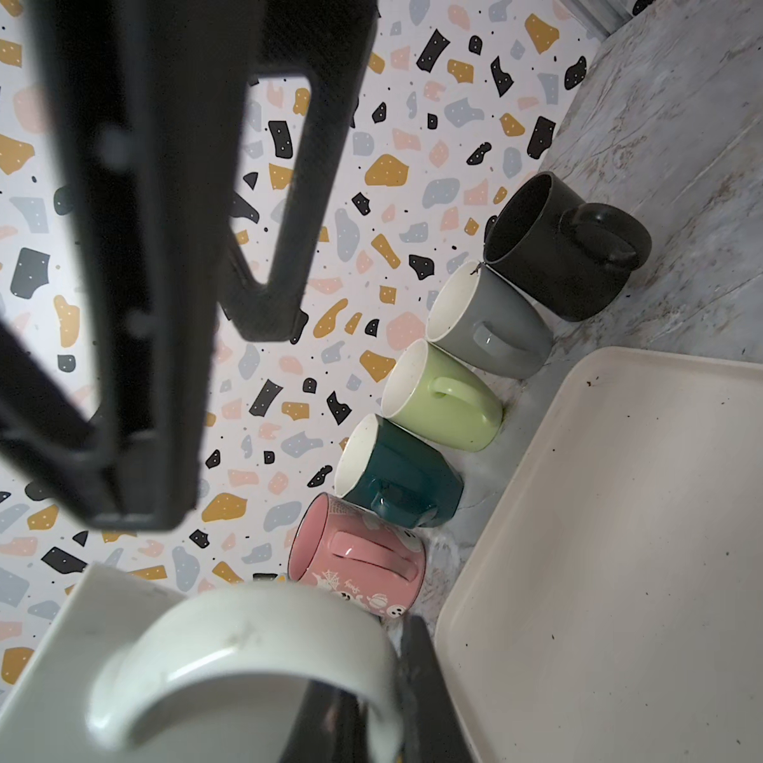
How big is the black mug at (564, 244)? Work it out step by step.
Real size: about 12.4 cm
Opposite edges: (506, 203), (623, 285)
Size in pixels = sqrt((623 - 506)^2 + (285 - 203)^2) = 143 px
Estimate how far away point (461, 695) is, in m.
0.316
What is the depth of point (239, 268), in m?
0.113
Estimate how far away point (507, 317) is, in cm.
37.1
